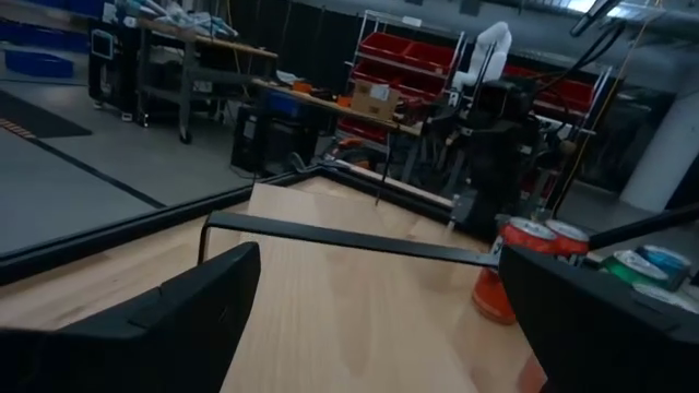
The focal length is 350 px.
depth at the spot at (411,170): 3188 mm
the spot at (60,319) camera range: 277 mm
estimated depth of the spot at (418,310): 345 mm
